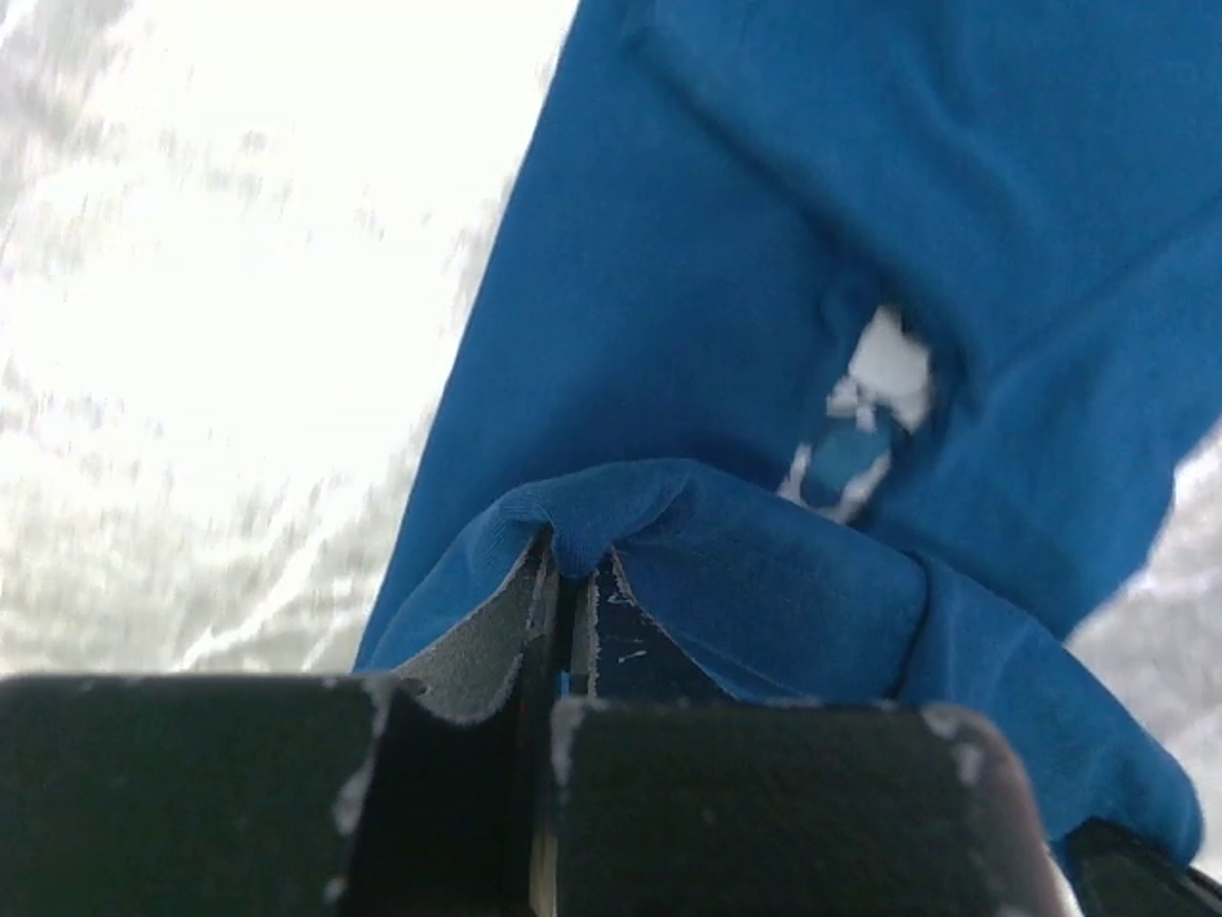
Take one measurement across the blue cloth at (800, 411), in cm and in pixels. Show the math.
Physical span ≈ 23.1 cm
Edges: (445, 394), (1206, 431)
Apparent span = √((1206 - 445)² + (431 - 394)²) = 762 px
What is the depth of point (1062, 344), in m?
0.207
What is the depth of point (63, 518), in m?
0.209
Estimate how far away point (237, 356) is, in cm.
19.9
